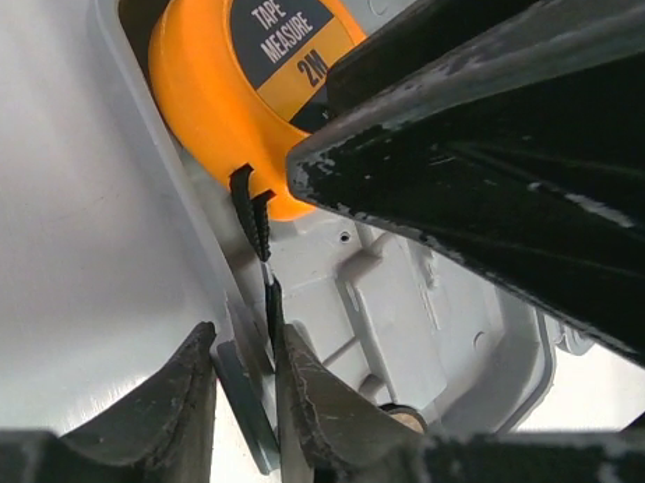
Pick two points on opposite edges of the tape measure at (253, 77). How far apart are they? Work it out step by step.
Real size ≈ 3.9 cm
Opposite edges: (150, 48), (315, 96)
Size in the image = √((315 − 150)² + (96 − 48)²) = 172 px
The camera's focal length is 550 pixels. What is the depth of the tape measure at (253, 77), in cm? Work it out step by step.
Depth = focal length × real size / size in the image = 550 × 3.9 / 172 = 12.5 cm
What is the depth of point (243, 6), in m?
0.12
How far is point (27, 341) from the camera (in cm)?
13.6
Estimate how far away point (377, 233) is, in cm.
17.2
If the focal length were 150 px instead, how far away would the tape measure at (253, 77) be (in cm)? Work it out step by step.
Depth = focal length × real size / size in the image = 150 × 3.9 / 172 = 3.4 cm
